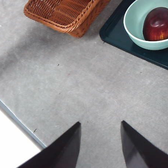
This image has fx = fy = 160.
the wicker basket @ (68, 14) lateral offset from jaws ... 8.5 cm to the left
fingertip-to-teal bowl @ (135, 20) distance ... 28.8 cm
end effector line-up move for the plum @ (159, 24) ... 10.4 cm to the right, then 6.9 cm up
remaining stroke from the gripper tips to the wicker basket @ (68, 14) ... 38.4 cm
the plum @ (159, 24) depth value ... 29.1 cm
